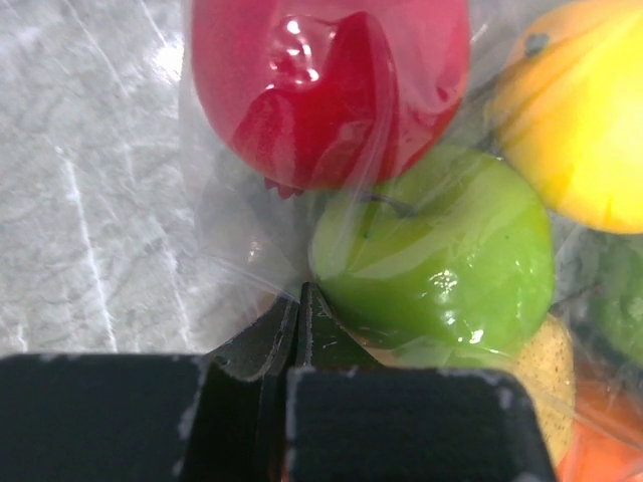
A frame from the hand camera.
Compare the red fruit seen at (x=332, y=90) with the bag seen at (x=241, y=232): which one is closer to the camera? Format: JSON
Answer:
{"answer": "red fruit"}
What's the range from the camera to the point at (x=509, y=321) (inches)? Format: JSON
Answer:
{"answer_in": 4}
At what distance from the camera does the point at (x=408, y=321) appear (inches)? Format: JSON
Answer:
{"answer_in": 4}
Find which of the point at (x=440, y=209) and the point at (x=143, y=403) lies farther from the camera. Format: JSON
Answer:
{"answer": "point at (x=440, y=209)"}
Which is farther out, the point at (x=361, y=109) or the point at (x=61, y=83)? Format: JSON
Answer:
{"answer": "point at (x=61, y=83)"}
